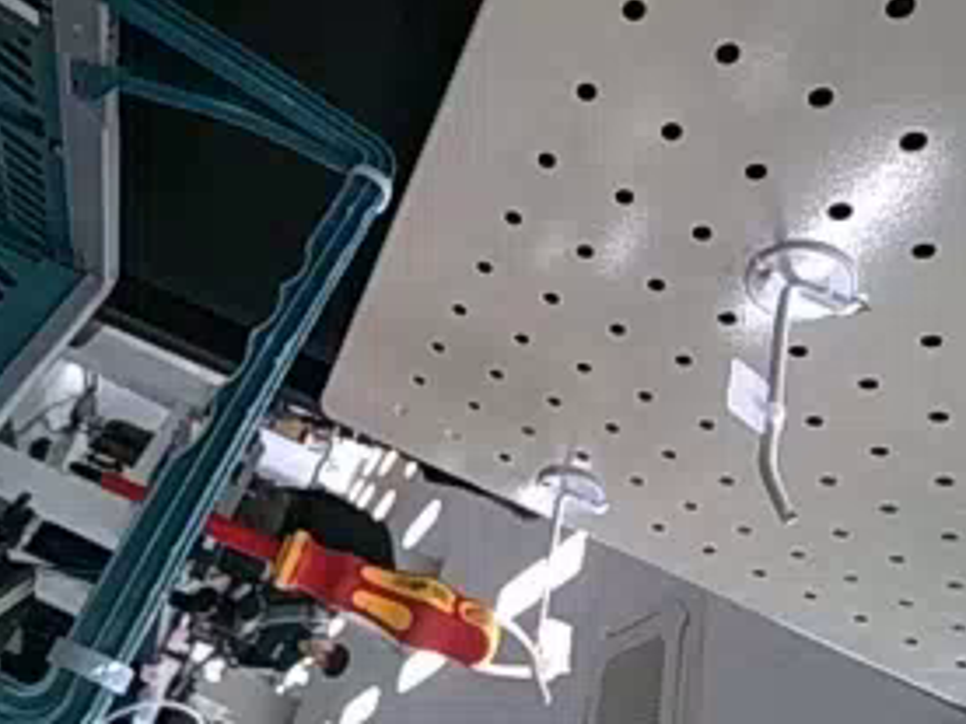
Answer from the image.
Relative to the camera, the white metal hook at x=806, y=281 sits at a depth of 25 cm.
